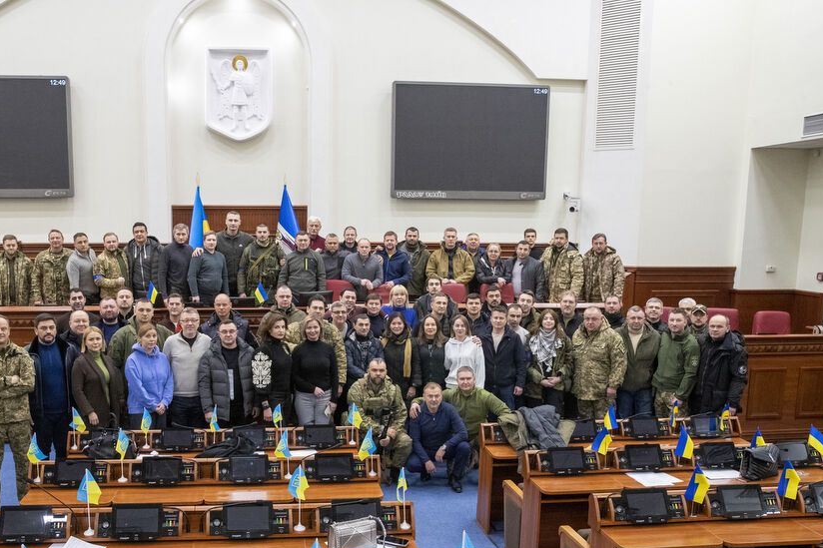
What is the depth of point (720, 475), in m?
5.34
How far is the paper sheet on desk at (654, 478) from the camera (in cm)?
523.4
